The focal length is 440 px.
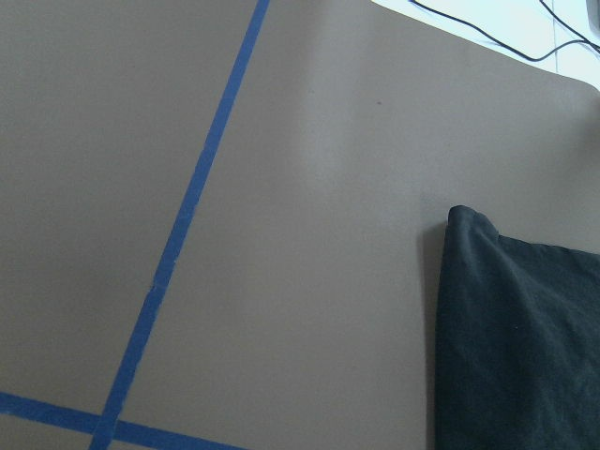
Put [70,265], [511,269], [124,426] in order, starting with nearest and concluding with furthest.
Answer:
[124,426] → [70,265] → [511,269]

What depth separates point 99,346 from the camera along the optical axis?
0.251 m

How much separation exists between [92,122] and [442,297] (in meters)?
0.274

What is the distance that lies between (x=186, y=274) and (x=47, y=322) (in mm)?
81

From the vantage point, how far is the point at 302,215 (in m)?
0.315

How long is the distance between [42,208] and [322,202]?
184 mm

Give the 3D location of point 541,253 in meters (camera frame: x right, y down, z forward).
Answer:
(0.196, 0.021, 0.355)

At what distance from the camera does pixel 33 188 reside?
273mm

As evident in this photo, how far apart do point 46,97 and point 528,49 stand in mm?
619

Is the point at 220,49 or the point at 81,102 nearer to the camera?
the point at 81,102

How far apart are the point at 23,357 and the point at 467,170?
34.4 centimetres

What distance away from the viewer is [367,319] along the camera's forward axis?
0.981ft

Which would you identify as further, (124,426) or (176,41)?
(176,41)

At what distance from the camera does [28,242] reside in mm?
261

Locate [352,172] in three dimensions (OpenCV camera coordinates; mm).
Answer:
(40, -42, 339)

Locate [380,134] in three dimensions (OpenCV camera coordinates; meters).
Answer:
(0.066, -0.077, 0.360)

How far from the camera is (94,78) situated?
312 mm

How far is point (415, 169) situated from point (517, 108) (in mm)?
142

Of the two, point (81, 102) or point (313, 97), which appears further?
point (313, 97)

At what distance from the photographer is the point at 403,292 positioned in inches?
12.35

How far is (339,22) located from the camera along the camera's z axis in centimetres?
39.4

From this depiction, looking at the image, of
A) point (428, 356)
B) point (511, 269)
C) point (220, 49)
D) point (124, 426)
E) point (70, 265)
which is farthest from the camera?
point (220, 49)

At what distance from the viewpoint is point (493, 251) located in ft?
1.073
